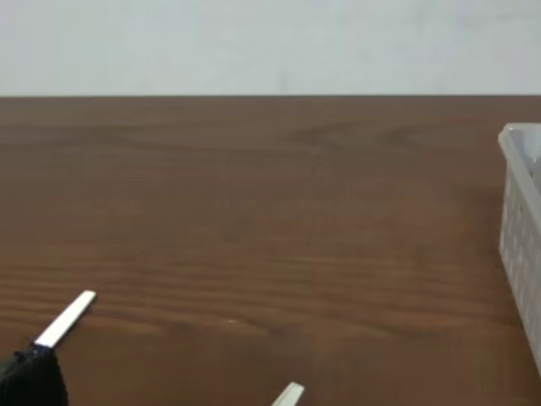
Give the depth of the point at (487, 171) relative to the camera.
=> 0.462 m
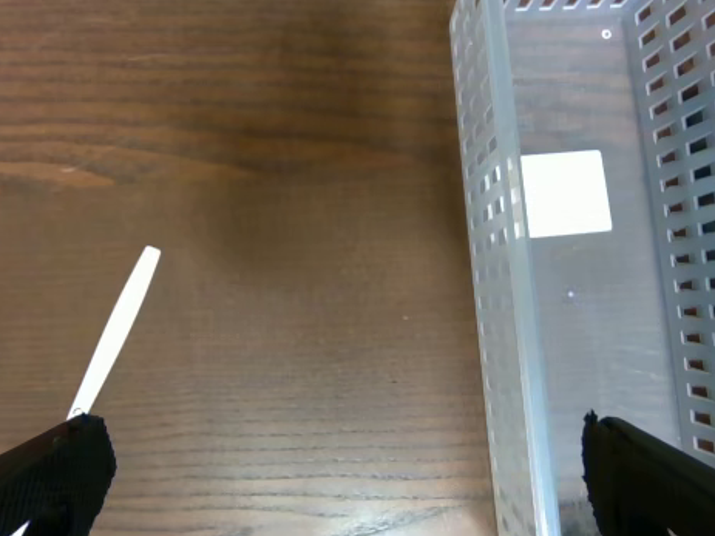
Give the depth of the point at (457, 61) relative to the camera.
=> 0.273 m
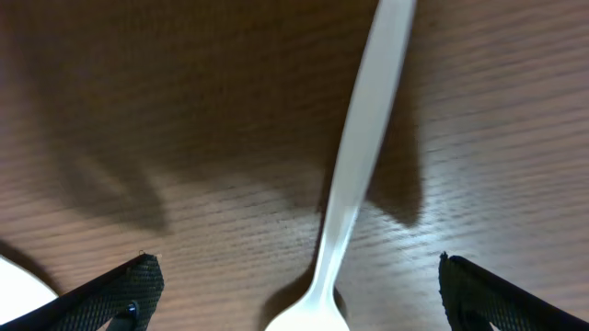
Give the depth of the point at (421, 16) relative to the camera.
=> 0.080 m
